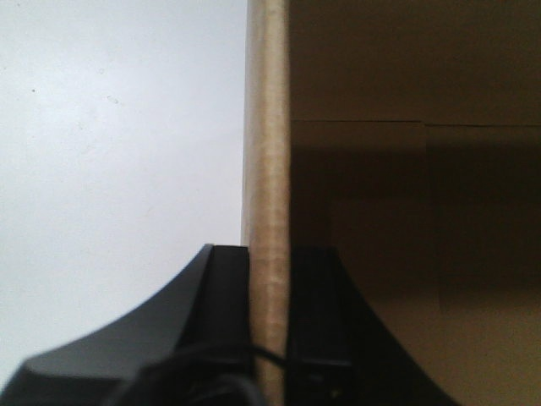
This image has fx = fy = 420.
Prompt: I'm trying to figure out if the spot at pixel (407, 57) or the white table located at (110, 153) is closer to the camera. Which?
Response: the spot at pixel (407, 57)

Prompt: Along the viewing direction, how far away is the spot at pixel (434, 266)?
Response: 338 mm

Prompt: Check if the spot at pixel (510, 270) is closer to camera than the spot at pixel (353, 74). Reply YES or NO.
Response: NO

Prompt: What is the depth value of the spot at pixel (285, 271)?
Response: 91 mm

Prompt: Where along the depth axis is the spot at pixel (340, 293), counting from the camera?
Response: 94 mm

